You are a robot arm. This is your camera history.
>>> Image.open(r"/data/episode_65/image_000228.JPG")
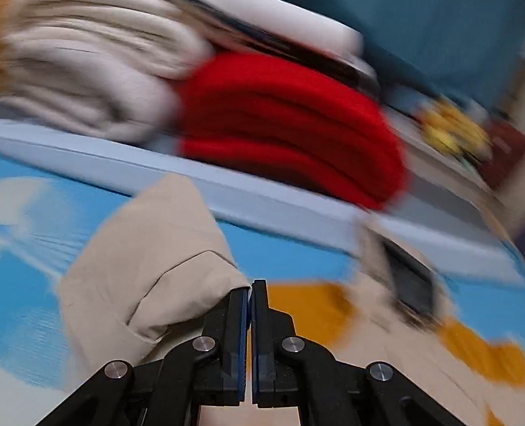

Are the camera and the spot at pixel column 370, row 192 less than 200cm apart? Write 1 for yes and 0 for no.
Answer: 1
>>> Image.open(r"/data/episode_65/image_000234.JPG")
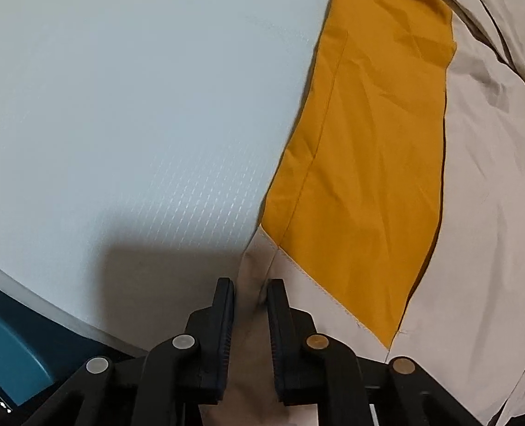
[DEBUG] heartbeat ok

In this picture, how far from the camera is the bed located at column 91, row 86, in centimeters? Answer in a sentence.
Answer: The distance from the camera to the bed located at column 91, row 86 is 13.9cm.
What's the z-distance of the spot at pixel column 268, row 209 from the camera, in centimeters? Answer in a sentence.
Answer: The spot at pixel column 268, row 209 lies at roughly 14.9cm from the camera.
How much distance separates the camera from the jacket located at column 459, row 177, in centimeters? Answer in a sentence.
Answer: The picture puts the jacket located at column 459, row 177 at a depth of 17.5cm.
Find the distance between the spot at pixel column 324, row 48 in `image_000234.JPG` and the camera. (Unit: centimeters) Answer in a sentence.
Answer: The range from the camera to the spot at pixel column 324, row 48 in `image_000234.JPG` is 16.7cm.
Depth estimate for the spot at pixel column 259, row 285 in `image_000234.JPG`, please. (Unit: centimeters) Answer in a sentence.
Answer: Looking through the camera, the spot at pixel column 259, row 285 in `image_000234.JPG` is about 13.6cm away.
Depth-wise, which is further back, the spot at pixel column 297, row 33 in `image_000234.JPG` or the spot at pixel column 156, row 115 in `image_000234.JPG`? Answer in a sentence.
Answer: Measured from the camera, the farther of the spot at pixel column 297, row 33 in `image_000234.JPG` and the spot at pixel column 156, row 115 in `image_000234.JPG` is the spot at pixel column 297, row 33 in `image_000234.JPG`.
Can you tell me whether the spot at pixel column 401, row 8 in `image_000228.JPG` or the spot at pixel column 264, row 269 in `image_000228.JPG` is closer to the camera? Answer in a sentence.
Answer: Of the spot at pixel column 401, row 8 in `image_000228.JPG` and the spot at pixel column 264, row 269 in `image_000228.JPG`, nearest the camera position is the spot at pixel column 264, row 269 in `image_000228.JPG`.
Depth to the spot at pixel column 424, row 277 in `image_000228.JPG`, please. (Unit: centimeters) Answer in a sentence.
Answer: From the lens, the spot at pixel column 424, row 277 in `image_000228.JPG` is about 45.9cm away.
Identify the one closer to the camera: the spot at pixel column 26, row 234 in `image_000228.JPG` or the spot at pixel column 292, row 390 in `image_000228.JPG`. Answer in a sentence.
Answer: Between the spot at pixel column 26, row 234 in `image_000228.JPG` and the spot at pixel column 292, row 390 in `image_000228.JPG`, the one more in the foreground is the spot at pixel column 292, row 390 in `image_000228.JPG`.
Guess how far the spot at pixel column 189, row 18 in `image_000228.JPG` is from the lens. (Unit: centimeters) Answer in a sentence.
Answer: Along the camera's viewing axis, the spot at pixel column 189, row 18 in `image_000228.JPG` is 52.6cm out.
